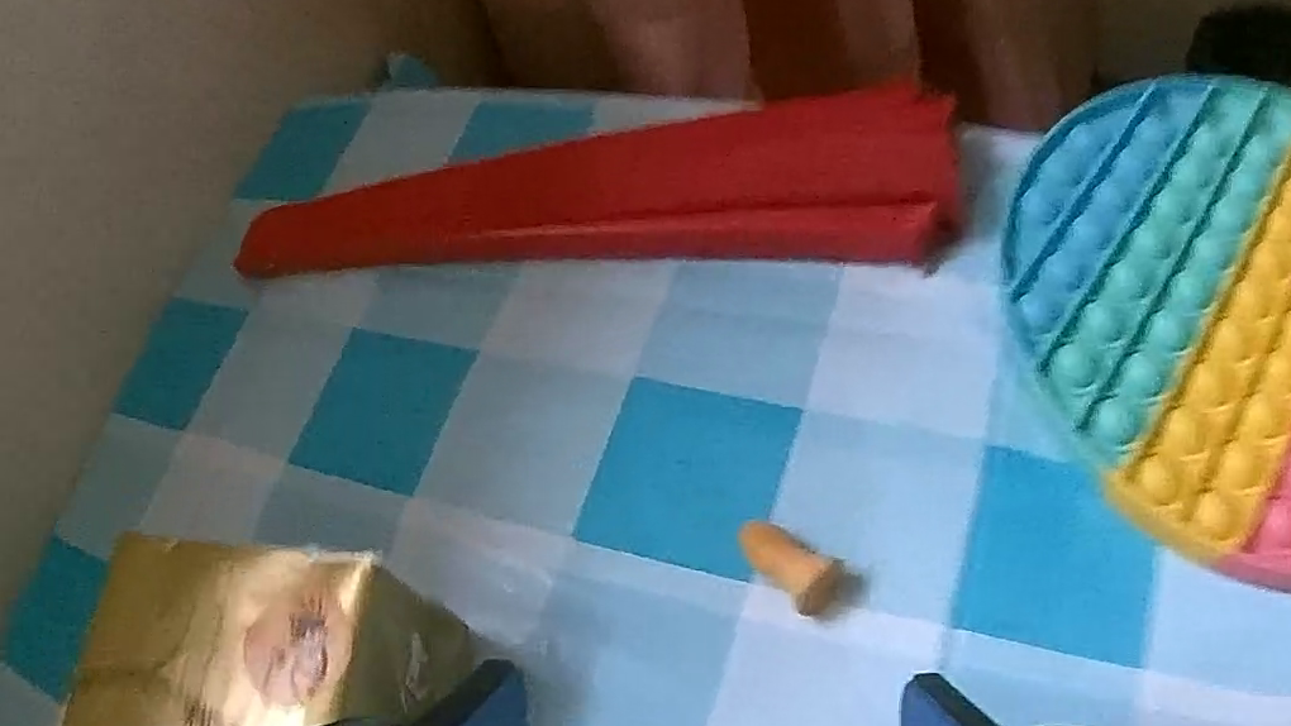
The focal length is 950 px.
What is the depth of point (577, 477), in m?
0.275
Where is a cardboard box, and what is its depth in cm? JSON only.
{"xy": [237, 648], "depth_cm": 19.8}
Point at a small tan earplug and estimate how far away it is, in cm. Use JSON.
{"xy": [806, 573], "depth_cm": 23.8}
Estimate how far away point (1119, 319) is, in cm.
25.9
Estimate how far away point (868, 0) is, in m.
0.476
